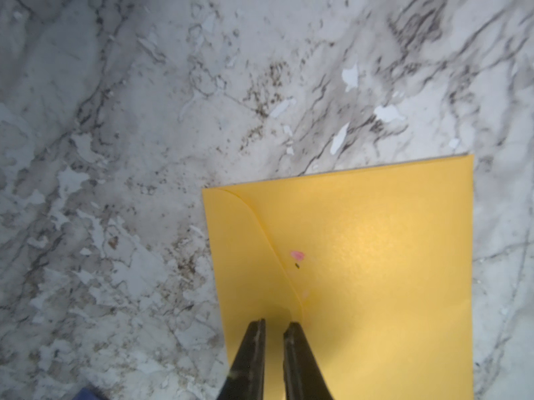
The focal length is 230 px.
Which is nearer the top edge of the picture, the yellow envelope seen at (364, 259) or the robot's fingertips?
The yellow envelope seen at (364, 259).
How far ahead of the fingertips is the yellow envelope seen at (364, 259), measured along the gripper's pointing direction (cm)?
0.9 cm.
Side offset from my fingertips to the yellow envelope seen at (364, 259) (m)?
Right: 0.037 m.
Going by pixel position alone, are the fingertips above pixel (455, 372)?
Yes.
